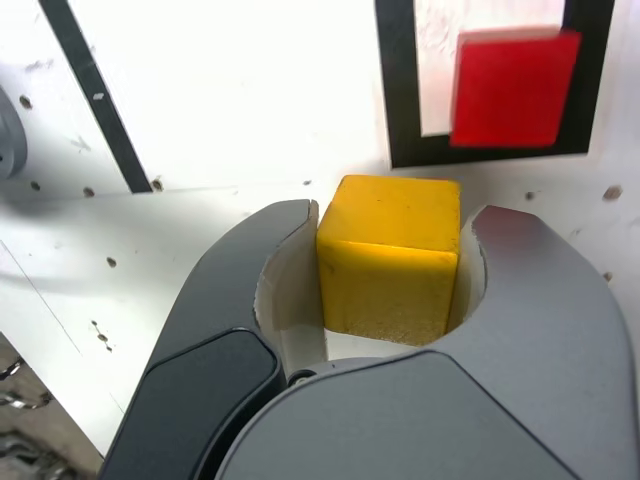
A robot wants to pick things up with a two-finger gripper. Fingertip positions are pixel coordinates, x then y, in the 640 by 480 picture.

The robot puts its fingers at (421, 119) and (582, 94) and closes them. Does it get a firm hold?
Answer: Yes

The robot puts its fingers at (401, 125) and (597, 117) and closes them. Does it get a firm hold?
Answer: Yes

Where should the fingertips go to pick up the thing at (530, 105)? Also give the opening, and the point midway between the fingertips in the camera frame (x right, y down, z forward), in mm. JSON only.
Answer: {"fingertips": [[429, 82], [578, 77]], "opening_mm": 63, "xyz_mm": [84, -73, 176]}

